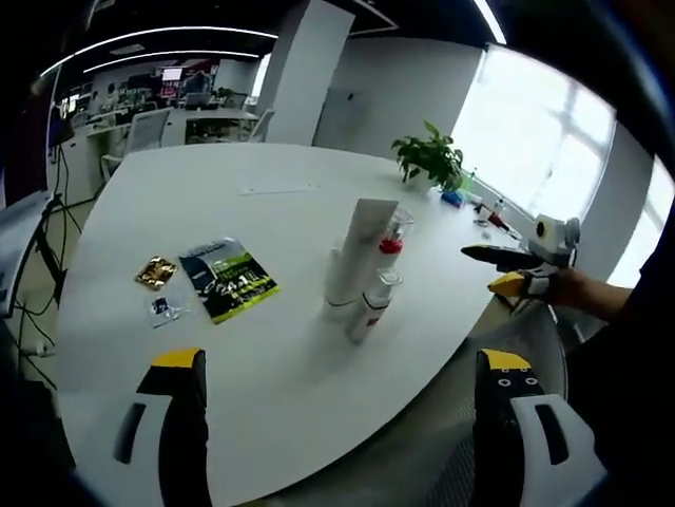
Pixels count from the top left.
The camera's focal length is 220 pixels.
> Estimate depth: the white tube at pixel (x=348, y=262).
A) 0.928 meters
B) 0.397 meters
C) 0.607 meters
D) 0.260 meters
D
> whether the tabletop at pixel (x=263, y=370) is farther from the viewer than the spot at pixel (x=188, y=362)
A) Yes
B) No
A
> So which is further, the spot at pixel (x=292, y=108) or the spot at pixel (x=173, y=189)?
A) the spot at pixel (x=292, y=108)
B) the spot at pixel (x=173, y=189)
A
